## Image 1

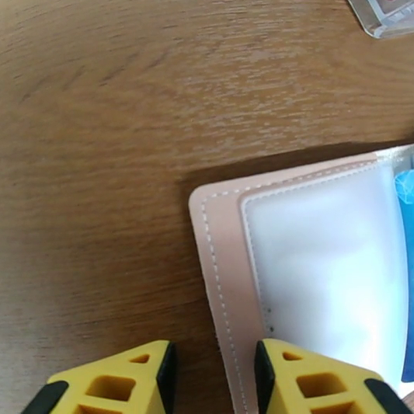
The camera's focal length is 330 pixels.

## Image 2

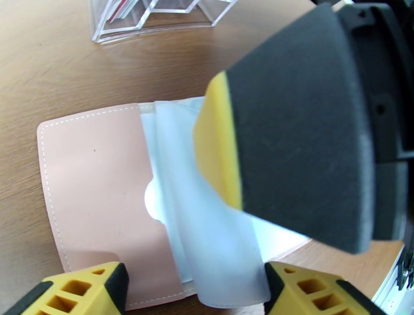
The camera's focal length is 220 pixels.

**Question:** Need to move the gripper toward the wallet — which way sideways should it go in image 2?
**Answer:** left

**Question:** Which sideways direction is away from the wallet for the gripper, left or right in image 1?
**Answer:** left

